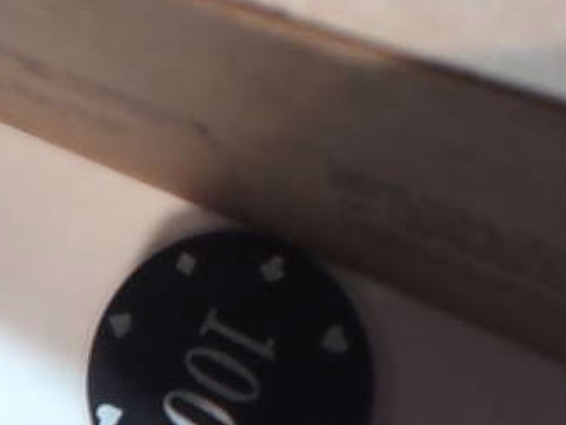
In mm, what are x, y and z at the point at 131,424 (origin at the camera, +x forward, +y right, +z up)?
(104, -20, -27)

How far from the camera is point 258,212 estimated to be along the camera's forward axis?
0.098 metres

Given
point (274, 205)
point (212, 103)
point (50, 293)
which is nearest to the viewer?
point (212, 103)

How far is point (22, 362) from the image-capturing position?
111 millimetres

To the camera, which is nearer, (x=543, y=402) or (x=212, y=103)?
(x=212, y=103)

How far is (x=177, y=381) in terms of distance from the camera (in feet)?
0.343

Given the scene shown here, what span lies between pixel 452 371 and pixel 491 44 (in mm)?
67

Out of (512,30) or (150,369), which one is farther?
(150,369)

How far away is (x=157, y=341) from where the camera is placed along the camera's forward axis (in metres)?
0.106

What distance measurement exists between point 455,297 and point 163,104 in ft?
0.135

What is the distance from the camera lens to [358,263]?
100 mm

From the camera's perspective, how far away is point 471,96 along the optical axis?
0.045m

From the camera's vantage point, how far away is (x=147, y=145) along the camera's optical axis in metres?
0.091

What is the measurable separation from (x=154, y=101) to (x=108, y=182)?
46mm

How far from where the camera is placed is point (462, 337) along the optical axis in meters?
0.104

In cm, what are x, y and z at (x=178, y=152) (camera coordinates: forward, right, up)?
(8.7, -1.1, 0.7)
